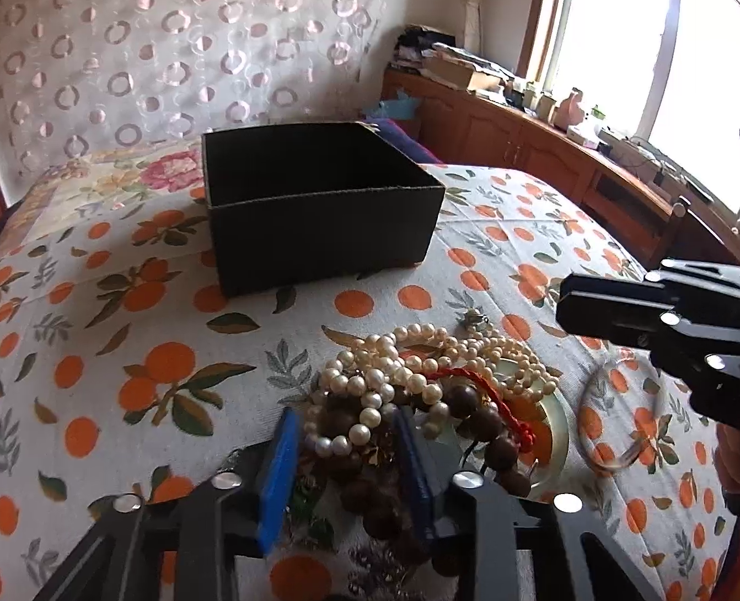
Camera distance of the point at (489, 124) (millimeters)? It's about 1386 millimeters away.
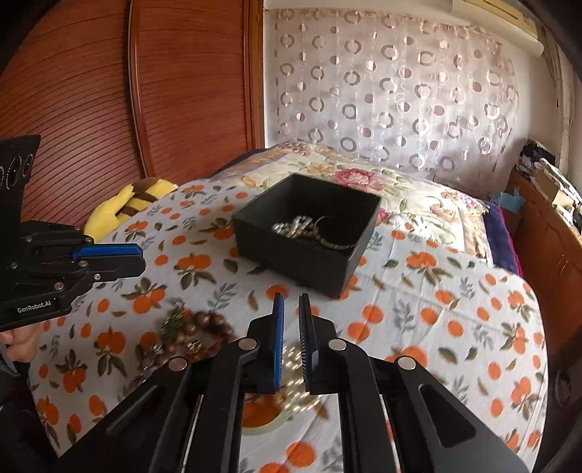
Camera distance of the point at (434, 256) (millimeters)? It's about 248 millimeters away.
